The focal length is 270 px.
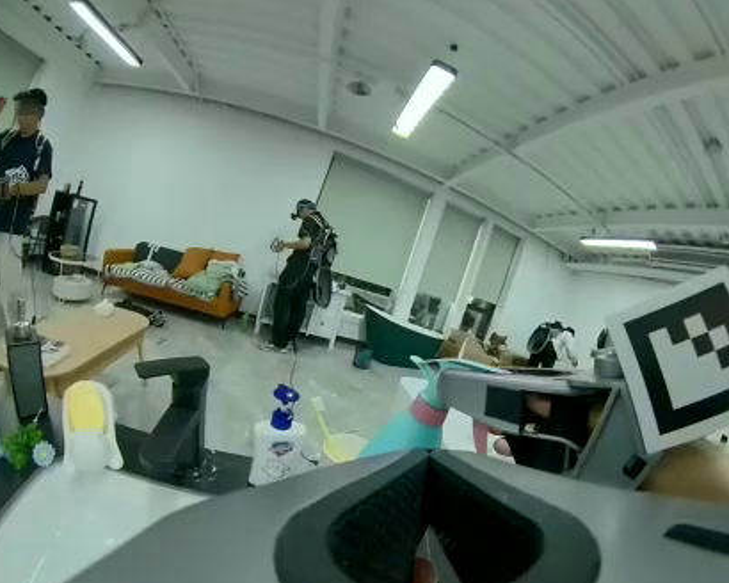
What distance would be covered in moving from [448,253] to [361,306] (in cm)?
160.7

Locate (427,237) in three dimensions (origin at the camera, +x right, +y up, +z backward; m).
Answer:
(0.935, 0.838, -3.974)

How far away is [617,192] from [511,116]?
1.516 metres

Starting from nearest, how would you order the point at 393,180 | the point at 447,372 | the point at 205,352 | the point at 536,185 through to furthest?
the point at 447,372
the point at 205,352
the point at 536,185
the point at 393,180

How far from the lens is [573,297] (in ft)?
13.276

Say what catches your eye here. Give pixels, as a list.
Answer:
- held bottle (397, 427)

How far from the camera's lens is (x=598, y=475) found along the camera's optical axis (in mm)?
75

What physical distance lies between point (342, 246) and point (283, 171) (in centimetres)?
129.7

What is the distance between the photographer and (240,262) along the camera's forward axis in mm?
3562

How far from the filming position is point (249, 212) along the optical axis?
3528mm

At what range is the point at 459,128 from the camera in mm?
2581

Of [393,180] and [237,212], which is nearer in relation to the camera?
[237,212]

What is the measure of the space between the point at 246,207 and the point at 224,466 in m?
3.698

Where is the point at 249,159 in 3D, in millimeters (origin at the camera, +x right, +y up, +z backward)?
(-1565, 1769, -3448)

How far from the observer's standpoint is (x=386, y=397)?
7.940 feet

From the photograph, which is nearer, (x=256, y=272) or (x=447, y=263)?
(x=256, y=272)

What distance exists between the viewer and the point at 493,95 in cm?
185.8

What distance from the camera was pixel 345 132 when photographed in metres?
3.394
